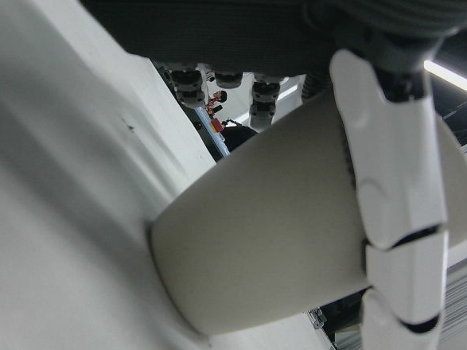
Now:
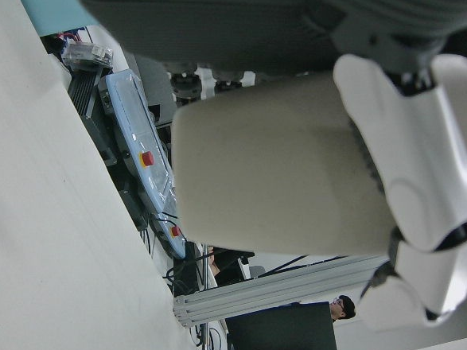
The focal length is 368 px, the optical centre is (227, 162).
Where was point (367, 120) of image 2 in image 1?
moved
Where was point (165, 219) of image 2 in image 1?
hidden
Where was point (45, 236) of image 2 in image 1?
hidden
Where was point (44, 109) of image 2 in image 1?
[162, 90]
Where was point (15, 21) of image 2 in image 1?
hidden
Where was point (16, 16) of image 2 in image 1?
hidden
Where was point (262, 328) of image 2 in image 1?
hidden
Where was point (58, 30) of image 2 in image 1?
hidden
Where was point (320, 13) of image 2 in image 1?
on the gripper
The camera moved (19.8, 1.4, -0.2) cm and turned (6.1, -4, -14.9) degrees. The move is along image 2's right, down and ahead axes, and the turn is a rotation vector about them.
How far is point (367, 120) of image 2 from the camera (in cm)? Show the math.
Same point in image 1: it moved, so can't triangulate
Depth by eye ~ 8.3 cm
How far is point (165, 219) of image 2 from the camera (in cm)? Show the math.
Same point in image 1: hidden, so can't triangulate
Depth by eye ~ 98.9 cm
